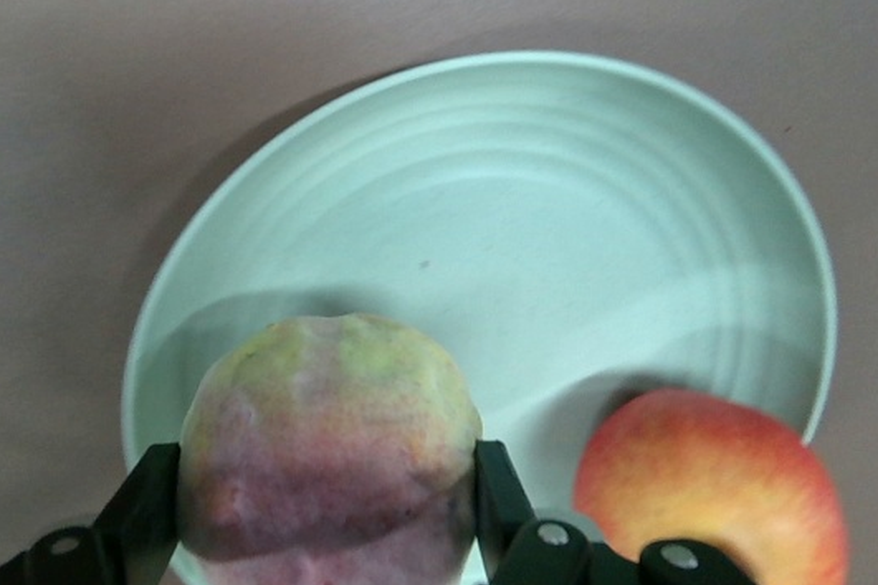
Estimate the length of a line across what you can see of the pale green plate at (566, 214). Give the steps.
True size ≈ 21.2 cm
Edges: (179, 239), (836, 310)
Size in the image = √((836 - 179)² + (310 - 239)²) = 661 px
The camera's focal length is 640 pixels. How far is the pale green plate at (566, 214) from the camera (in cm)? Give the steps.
Distance = focal length × true size / size in the image = 640 × 21.2 / 661 = 20.5 cm
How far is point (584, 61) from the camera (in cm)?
18.0
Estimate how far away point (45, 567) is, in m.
0.104
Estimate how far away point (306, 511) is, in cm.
12.7
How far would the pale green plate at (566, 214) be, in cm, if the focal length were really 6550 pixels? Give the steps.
Distance = focal length × true size / size in the image = 6550 × 21.2 / 661 = 210.1 cm
